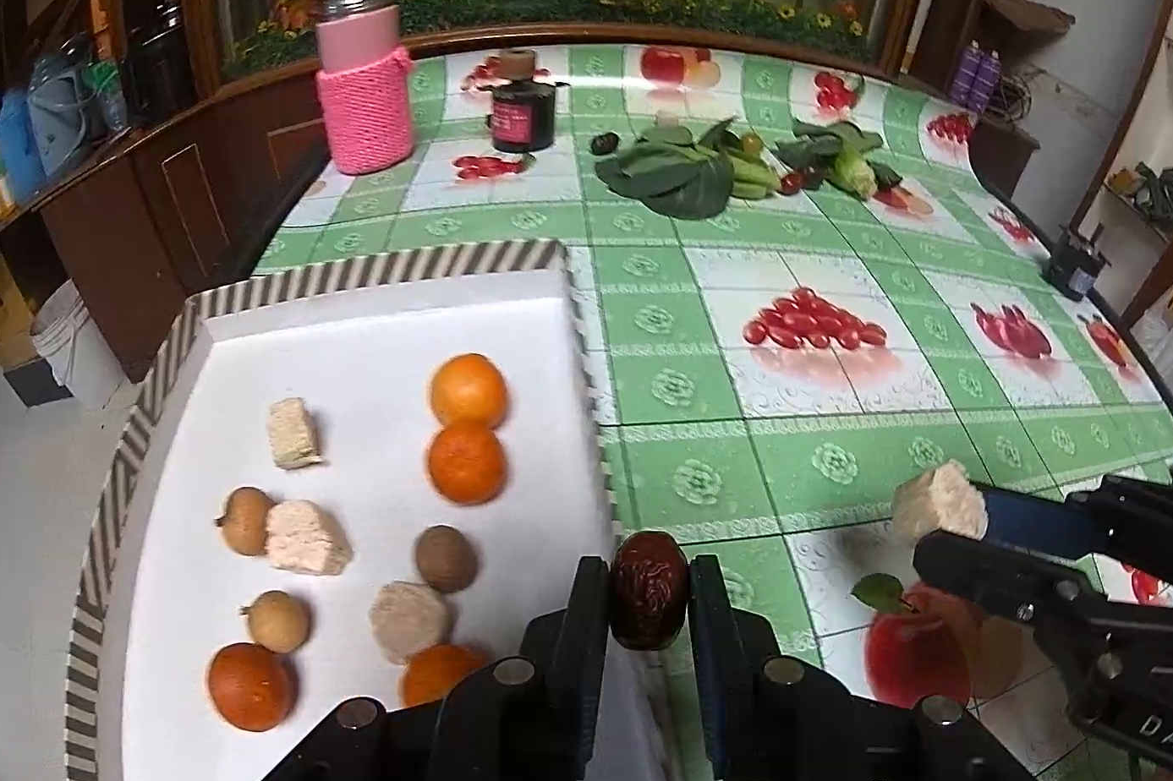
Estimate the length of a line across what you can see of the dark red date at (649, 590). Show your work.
Physical span ~ 2.8 cm
Edges: (649, 531), (649, 651)
Span in the image = 651 - 531 = 120 px
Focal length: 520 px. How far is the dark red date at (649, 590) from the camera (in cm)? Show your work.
Depth = focal length * physical span / span in the image = 520 * 2.8 / 120 = 12.1 cm
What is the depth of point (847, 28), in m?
1.029
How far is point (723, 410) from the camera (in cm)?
24.2
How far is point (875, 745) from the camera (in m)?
0.065
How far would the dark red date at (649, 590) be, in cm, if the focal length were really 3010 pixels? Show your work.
Depth = focal length * physical span / span in the image = 3010 * 2.8 / 120 = 70.2 cm
